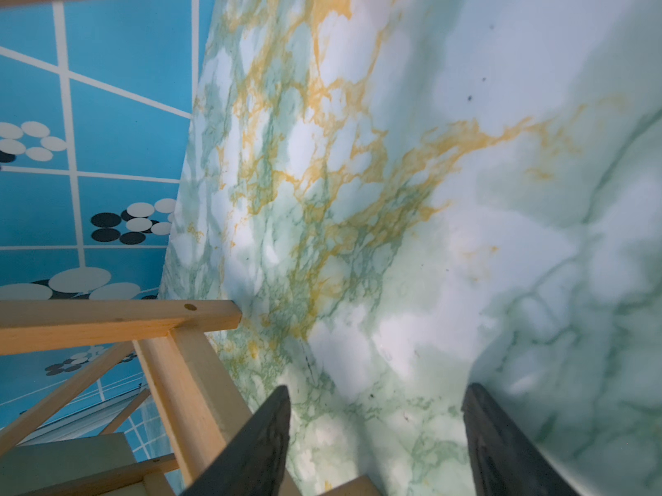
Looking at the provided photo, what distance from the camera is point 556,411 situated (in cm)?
7.1

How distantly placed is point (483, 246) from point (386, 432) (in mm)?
91

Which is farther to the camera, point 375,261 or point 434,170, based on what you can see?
point 375,261

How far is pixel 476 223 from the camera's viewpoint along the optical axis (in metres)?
0.08

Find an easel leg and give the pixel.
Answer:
(192,386)

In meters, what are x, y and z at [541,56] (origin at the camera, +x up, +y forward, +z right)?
(0.048, 0.066, 0.056)

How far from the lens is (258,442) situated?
0.262ft

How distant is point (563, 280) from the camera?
0.07 metres

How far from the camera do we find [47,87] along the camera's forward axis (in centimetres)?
25.1

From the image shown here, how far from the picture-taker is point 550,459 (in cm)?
7.4

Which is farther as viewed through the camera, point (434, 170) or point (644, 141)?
point (434, 170)

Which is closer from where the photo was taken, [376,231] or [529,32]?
[529,32]

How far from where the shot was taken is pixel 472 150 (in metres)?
0.08

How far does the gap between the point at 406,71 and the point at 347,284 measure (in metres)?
0.09

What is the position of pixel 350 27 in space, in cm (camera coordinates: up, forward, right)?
(8.6, 11.4, 0.9)

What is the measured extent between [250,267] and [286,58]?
127 mm

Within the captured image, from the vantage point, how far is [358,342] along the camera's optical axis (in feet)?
0.43

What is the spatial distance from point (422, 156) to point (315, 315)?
0.316 feet
